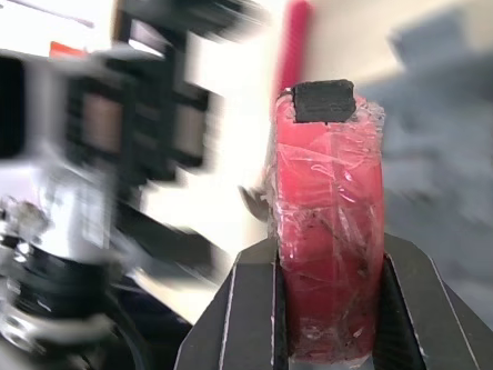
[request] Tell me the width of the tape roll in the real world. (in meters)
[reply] about 0.019 m
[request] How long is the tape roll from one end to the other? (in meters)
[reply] about 0.052 m
